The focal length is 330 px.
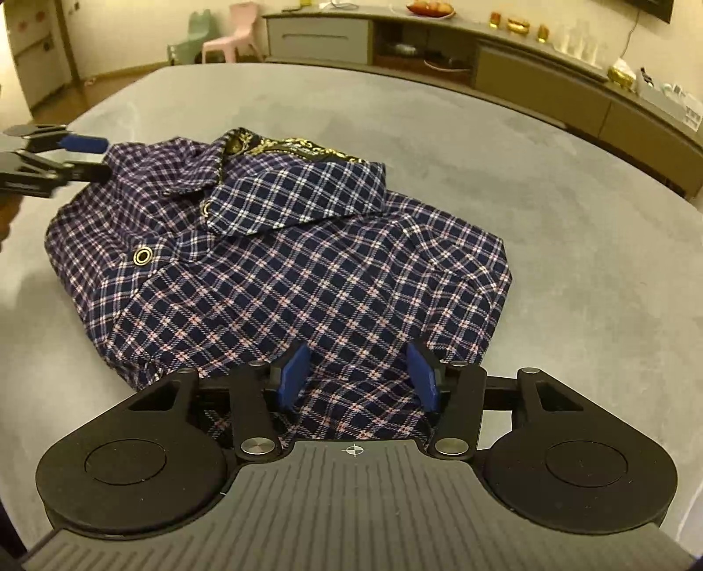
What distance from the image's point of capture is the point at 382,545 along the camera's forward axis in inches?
1.54

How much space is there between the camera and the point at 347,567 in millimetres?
35

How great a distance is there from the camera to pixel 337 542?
0.04m

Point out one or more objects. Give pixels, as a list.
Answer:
- folded navy plaid shirt (281,263)
- grey table (571,197)

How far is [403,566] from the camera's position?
0.116 feet

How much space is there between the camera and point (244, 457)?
0.06 m

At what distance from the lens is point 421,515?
45mm

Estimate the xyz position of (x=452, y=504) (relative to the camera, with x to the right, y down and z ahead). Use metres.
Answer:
(0.016, 0.038, 0.047)

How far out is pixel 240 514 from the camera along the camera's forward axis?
4.3 cm

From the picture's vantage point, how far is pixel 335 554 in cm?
3.7

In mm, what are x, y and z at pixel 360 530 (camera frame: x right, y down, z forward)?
(0, 39, 42)
